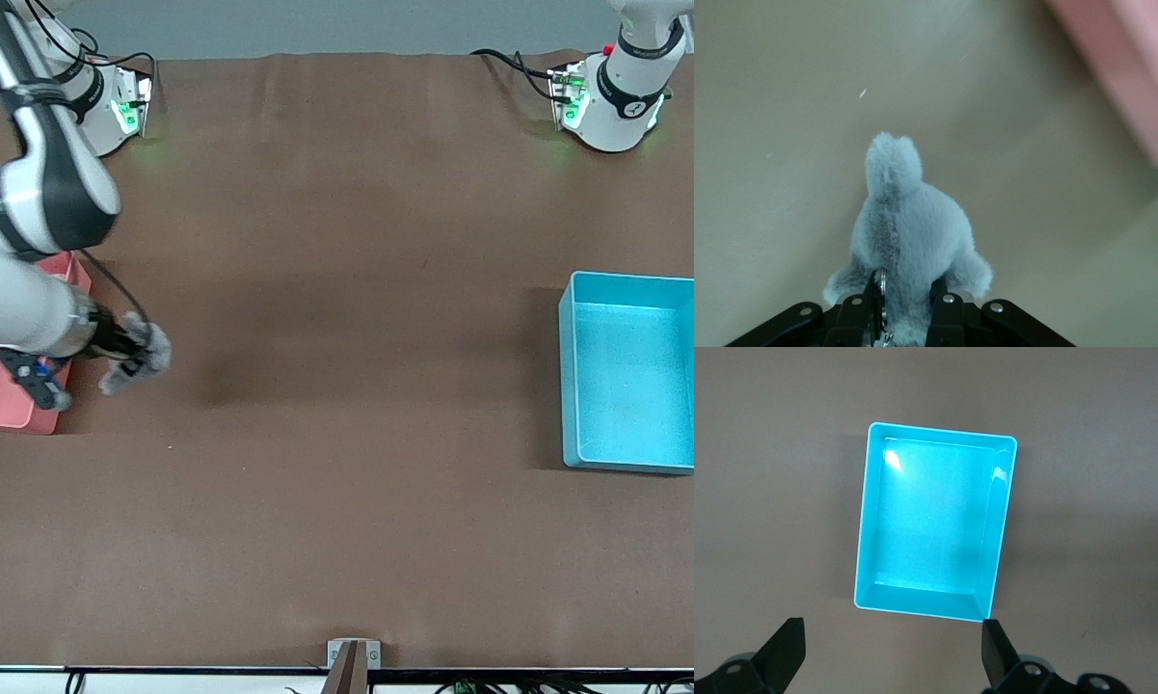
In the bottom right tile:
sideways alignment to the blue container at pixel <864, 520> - left: 7.4 cm
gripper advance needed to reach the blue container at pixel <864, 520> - 36.7 cm
